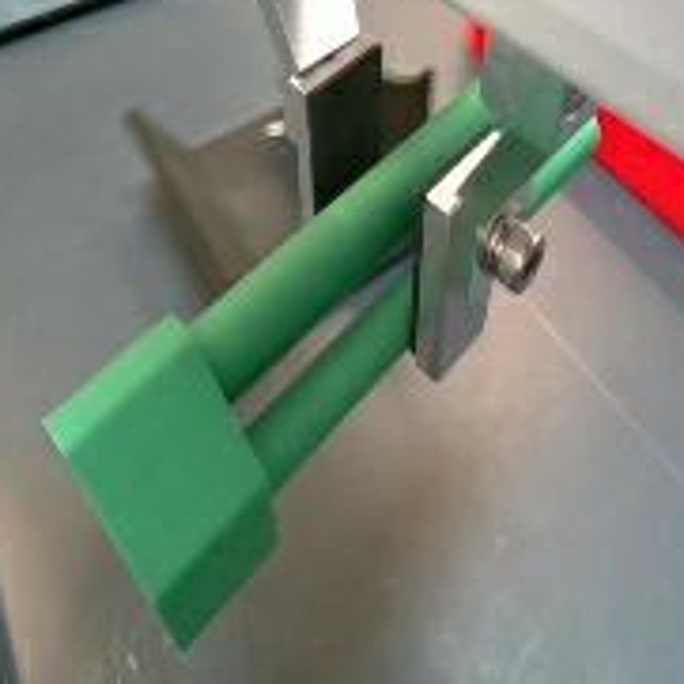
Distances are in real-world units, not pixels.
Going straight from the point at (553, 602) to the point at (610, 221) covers 17.3 cm.
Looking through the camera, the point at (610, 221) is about 31.4 cm away.
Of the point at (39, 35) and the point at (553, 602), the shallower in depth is the point at (553, 602).
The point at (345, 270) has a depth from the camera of 13.6 cm.
